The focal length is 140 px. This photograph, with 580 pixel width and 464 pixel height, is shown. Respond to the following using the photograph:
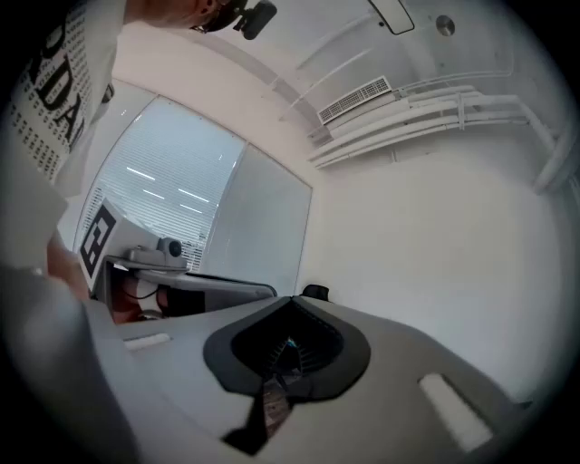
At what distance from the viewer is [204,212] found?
1113 millimetres

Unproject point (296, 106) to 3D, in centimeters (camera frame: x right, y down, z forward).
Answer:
(8.7, -212.7, 187.4)

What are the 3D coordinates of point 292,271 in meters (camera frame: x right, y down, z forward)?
(0.007, 0.535, 1.740)

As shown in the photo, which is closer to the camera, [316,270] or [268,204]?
[268,204]

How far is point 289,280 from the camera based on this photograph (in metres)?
1.71

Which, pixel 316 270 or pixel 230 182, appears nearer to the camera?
pixel 230 182

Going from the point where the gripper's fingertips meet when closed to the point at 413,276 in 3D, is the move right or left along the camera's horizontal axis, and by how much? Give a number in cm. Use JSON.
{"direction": "right", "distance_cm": 121.9}

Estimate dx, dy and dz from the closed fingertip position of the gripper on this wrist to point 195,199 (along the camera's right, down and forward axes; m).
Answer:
(-0.853, -0.326, 0.955)

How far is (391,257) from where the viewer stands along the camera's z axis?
4.203ft

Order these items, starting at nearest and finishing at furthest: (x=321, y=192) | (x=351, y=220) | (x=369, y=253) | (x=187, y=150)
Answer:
(x=187, y=150) → (x=369, y=253) → (x=351, y=220) → (x=321, y=192)

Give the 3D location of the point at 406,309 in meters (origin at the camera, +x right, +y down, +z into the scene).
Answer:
(1.130, 0.781, 1.001)

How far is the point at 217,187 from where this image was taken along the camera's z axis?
3.928 feet

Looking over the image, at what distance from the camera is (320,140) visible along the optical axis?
2.12 meters

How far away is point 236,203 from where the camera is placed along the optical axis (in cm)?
131.8

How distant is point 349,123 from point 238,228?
1816 mm

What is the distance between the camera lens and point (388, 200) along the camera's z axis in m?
1.47

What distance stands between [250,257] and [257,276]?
9.11 inches

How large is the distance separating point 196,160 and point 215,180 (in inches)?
10.61

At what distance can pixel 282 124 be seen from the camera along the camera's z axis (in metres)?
1.75

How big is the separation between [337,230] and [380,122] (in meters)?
1.48

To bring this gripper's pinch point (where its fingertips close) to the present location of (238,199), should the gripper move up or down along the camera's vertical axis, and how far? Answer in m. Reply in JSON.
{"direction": "up", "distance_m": 0.366}

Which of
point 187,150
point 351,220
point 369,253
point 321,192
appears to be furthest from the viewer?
point 321,192

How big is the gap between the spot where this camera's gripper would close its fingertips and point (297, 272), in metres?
1.77

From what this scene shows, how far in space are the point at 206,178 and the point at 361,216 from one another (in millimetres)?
1846

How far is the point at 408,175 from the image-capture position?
4.341 feet

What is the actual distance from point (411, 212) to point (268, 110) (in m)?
2.31

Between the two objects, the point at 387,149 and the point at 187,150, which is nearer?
the point at 187,150
